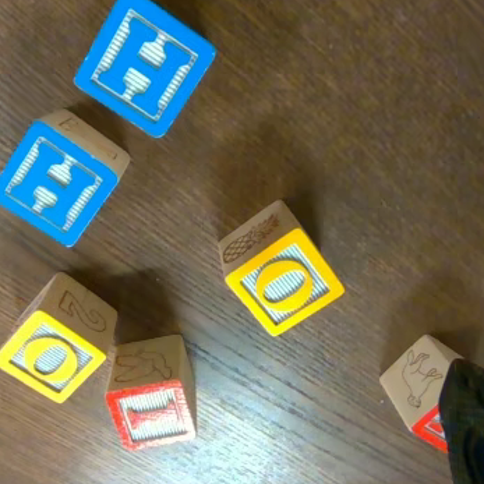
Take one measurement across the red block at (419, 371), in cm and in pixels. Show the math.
True size ≈ 4.1 cm
Opposite edges: (410, 431), (425, 335)
Apparent size = sqrt((425 - 410)^2 + (431 - 335)^2) = 97 px
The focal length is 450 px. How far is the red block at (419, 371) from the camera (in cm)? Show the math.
Distance = focal length * true size / apparent size = 450 * 4.1 / 97 = 19.0 cm
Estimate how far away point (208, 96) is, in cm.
15.8
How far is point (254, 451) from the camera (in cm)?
21.9
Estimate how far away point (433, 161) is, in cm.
16.6
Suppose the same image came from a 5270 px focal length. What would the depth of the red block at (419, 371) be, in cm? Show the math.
Distance = focal length * true size / apparent size = 5270 * 4.1 / 97 = 222.8 cm
